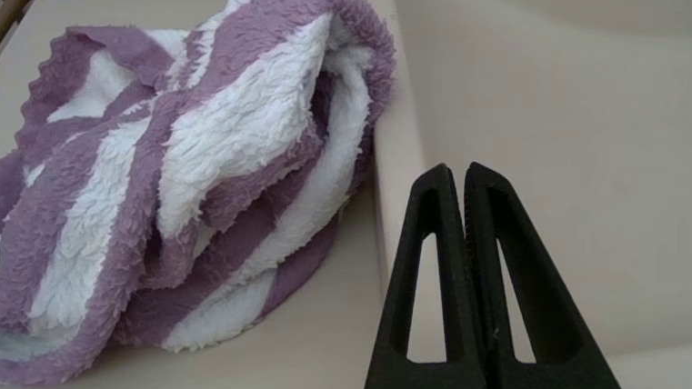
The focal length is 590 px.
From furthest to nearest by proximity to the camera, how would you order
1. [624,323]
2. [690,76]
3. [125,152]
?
1. [690,76]
2. [624,323]
3. [125,152]

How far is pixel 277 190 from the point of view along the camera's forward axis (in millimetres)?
186

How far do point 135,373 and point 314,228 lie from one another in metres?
0.083

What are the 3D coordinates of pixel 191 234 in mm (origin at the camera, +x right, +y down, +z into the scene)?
(-43, 11, 171)

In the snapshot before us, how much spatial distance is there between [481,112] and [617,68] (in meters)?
0.110

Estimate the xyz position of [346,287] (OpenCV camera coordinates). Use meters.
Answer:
(0.000, 0.036, 0.227)

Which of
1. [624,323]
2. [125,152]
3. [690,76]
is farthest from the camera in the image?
[690,76]

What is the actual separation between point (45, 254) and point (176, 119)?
6.7 centimetres

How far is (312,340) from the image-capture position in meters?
0.213

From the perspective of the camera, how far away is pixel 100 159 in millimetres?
184

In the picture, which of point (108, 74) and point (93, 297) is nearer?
point (93, 297)

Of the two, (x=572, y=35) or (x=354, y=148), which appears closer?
(x=354, y=148)

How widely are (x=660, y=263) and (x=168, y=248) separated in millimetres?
213

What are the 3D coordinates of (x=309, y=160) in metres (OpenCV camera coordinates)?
(-0.010, -0.010, 0.179)

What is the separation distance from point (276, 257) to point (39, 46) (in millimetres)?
267

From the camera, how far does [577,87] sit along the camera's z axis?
36.3 cm

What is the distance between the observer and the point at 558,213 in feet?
0.934

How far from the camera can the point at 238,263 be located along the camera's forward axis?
0.206m

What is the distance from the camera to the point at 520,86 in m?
0.362

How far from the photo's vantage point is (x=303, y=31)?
0.520 feet

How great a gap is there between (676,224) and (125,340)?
251 millimetres

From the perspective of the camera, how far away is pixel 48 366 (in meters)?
0.198

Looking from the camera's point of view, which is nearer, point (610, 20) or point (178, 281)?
point (178, 281)
